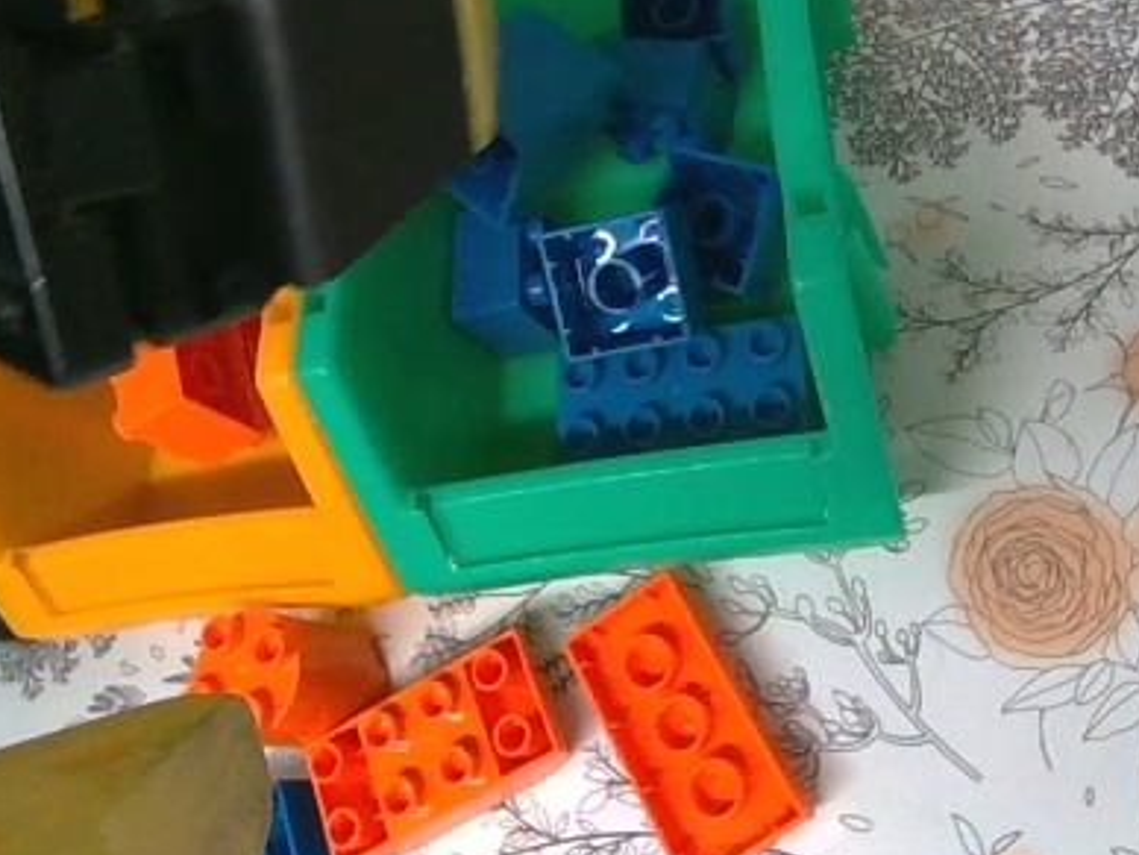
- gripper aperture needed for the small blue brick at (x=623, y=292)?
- 3.6 centimetres
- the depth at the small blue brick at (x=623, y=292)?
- 28.8 centimetres
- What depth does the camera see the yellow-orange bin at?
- 32.1 centimetres
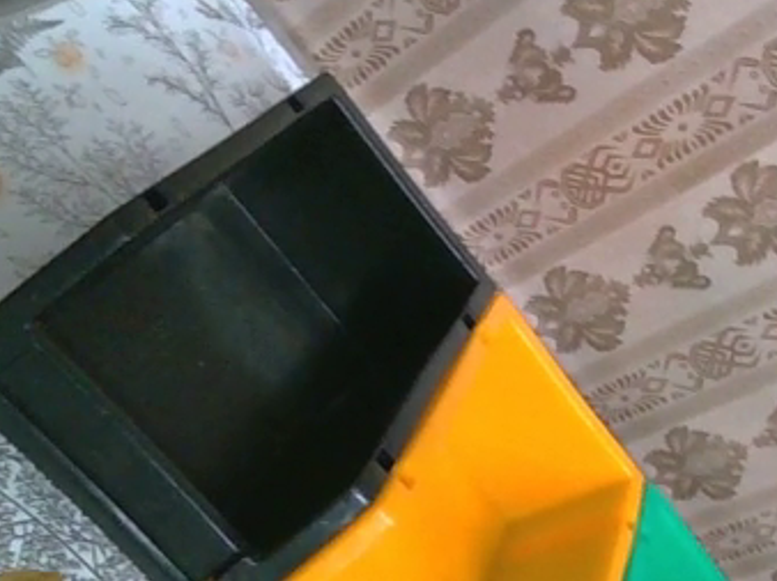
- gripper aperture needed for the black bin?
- 12.0 centimetres
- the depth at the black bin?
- 36.6 centimetres
